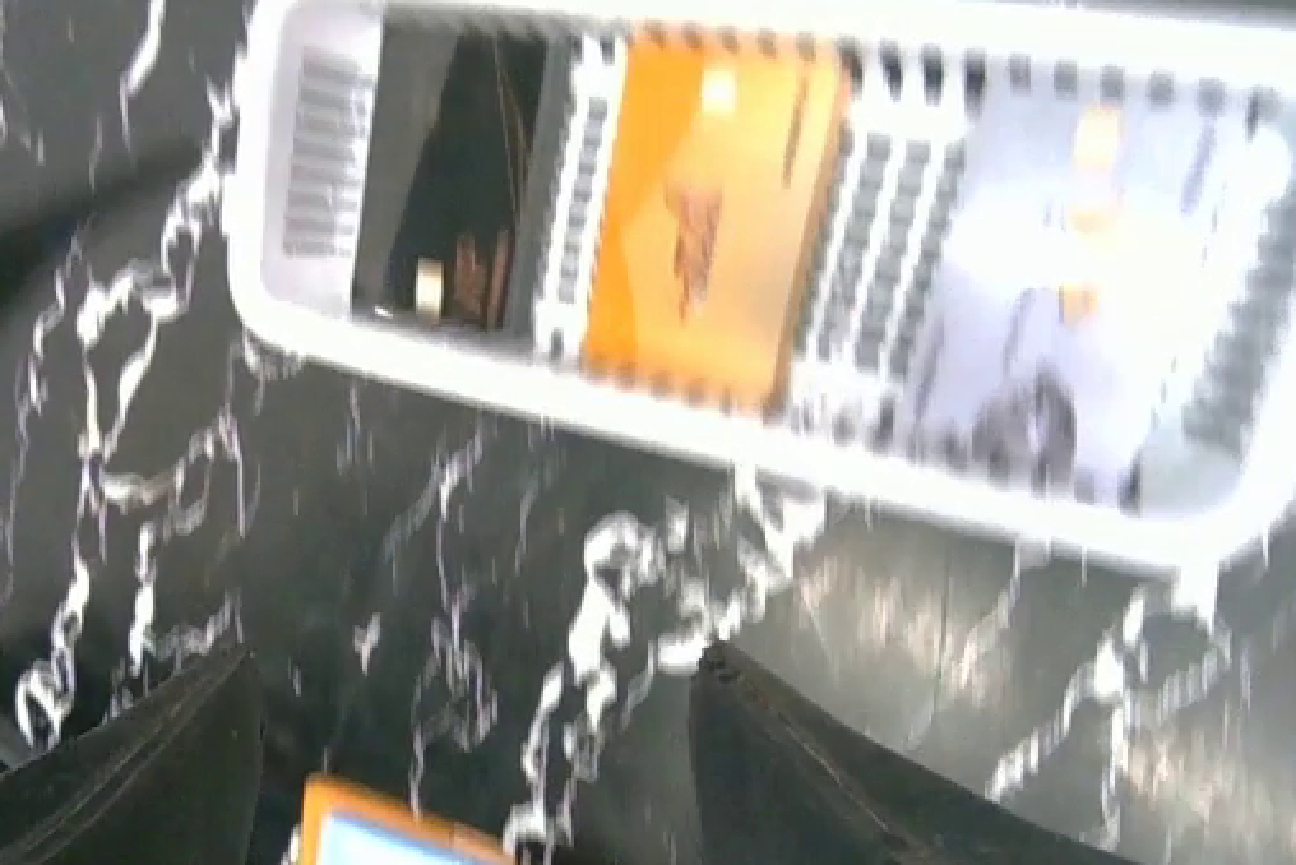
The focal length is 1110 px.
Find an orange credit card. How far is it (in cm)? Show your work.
Pixel: (728, 98)
Edges: (606, 196), (817, 234)
Size in pixels = √((817 − 606)² + (234 − 196)²) = 214 px
Actual size ≈ 5.7 cm
Depth = focal length × actual size / size in pixels = 1110 × 5.7 / 214 = 29.6 cm
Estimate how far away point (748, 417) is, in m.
0.283
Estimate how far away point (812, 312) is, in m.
0.294
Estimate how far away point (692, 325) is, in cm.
29.5
